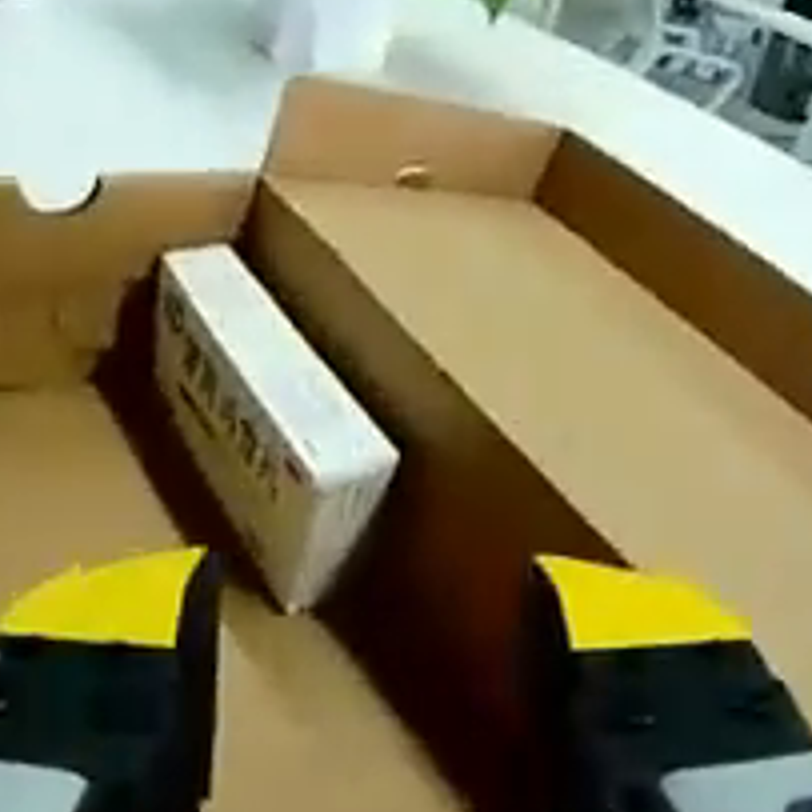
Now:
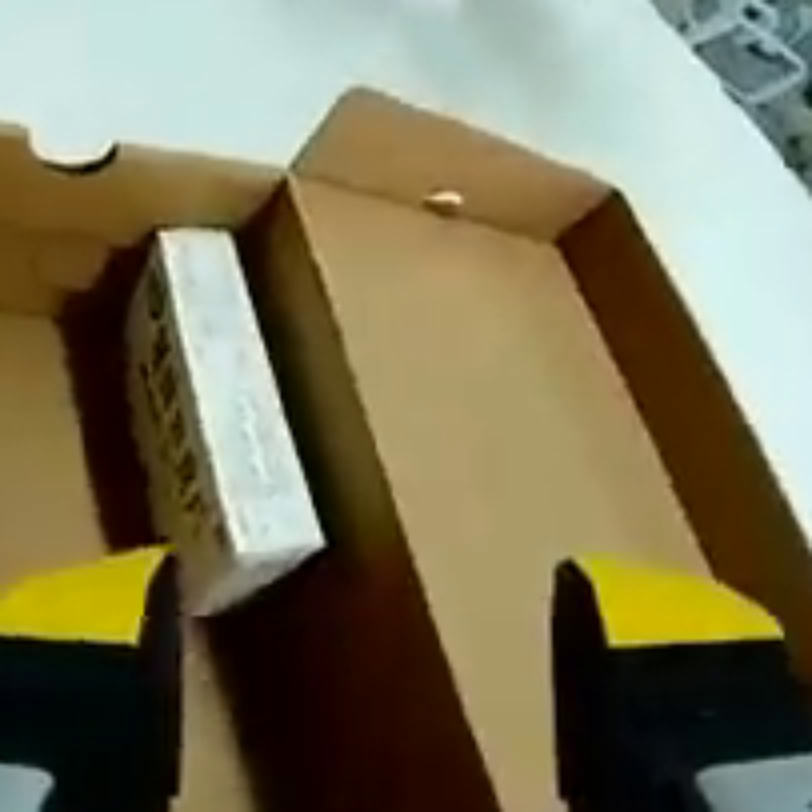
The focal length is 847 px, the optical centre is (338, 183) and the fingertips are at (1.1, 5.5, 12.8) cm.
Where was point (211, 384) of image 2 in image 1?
[247, 352]
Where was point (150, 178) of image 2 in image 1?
[139, 205]
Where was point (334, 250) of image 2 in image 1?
[325, 218]
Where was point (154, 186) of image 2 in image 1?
[145, 212]
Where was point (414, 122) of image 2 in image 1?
[357, 100]
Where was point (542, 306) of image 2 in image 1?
[547, 245]
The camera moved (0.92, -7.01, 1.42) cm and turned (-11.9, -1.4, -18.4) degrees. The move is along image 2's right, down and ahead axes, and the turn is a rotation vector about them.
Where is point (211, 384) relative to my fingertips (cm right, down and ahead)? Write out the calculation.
Same point in image 1: (247, 352)
Lens distortion: small
With the camera's turn undone = (247, 352) rotated by (11.9, 1.4, 18.4) degrees = (249, 143)
Parallax in y = 143 - 384 = -241 px
Pixels from centre = 143 - 183 = -40 px
Depth = (focal length * move down - pixels from centre * move ahead) / parallax = (847 * (-7.01) - (-40) * 1.42) / (-241) = (-5937.47 - (-56.8)) / (-241) = -5880.67 / (-241) = 24.4 cm
Right of the camera ≈ -3.8 cm
Down from the camera ≈ 5.9 cm
Offset = (right, down, depth) - fingertips = (-3.8, 5.9, 24.4) - (1.1, 5.5, 12.8) = (-4.9, 0.4, 11.6) cm
Between the fingers? no
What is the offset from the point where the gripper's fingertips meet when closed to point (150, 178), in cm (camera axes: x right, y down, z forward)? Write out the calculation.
Same point in image 1: (139, 205)
Lens distortion: small
With the camera's turn undone = (139, 205) rotated by (11.9, 1.4, 18.4) degrees = (188, -32)
Parallax in y = -32 - 178 = -210 px
Pixels from centre = -32 - 183 = -215 px
Depth = (focal length * move down - pixels from centre * move ahead) / parallax = (847 * (-7.01) - (-215) * 1.42) / (-210) = (-5937.47 - (-305.3)) / (-210) = -5632.17 / (-210) = 26.8 cm
Right of the camera = (x - centre x) * depth / focal length = (150 - 338) * 26.8 / 847 = -5.9 cm
Down from the camera = (y - centre y) * depth / focal length = (178 - 183) * 26.8 / 847 = -0.2 cm
Offset = (right, down, depth) - fingertips = (-5.9, -0.2, 26.8) - (1.1, 5.5, 12.8) = (-7.0, -5.7, 14.0) cm
Between the fingers? no
